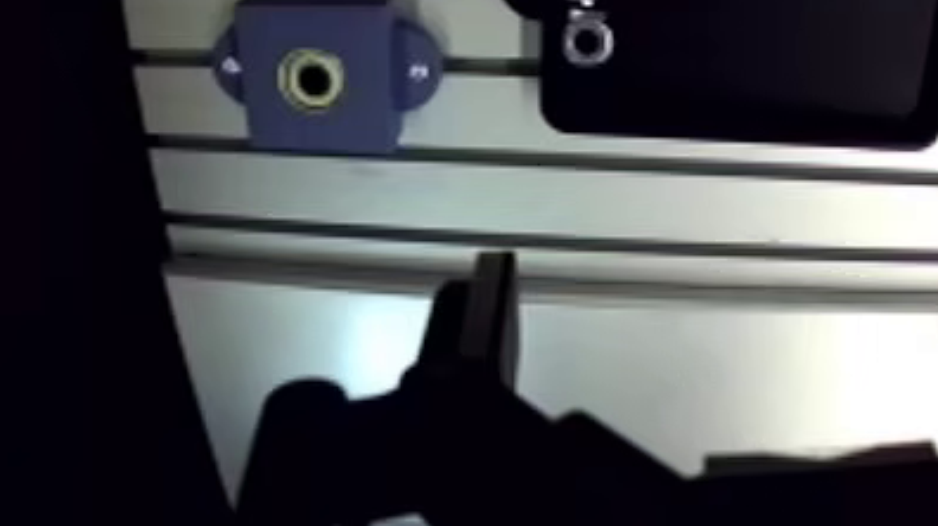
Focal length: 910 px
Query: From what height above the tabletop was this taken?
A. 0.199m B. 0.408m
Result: B
